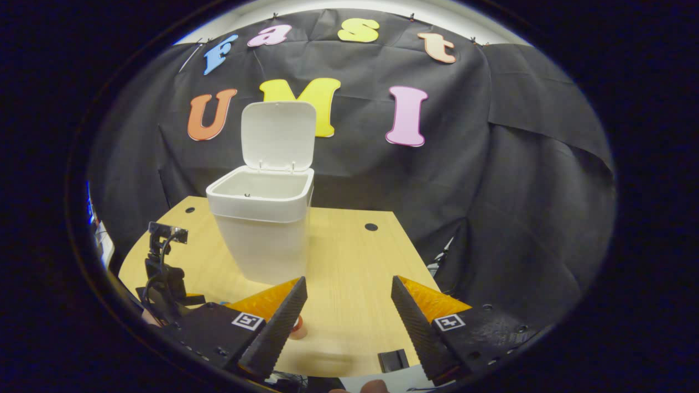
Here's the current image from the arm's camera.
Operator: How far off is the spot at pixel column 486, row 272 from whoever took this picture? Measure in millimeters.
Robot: Depth: 541 mm.
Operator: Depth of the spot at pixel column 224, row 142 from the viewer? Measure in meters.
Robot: Its depth is about 0.624 m.
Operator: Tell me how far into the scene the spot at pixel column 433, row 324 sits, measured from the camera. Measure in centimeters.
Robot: The camera is 5.9 cm from the spot at pixel column 433, row 324.
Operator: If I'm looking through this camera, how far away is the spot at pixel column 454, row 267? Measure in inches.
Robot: Maybe 32.1 in.
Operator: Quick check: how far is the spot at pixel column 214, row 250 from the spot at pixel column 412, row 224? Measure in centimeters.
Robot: 87.9 cm
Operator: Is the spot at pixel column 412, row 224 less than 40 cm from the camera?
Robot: no
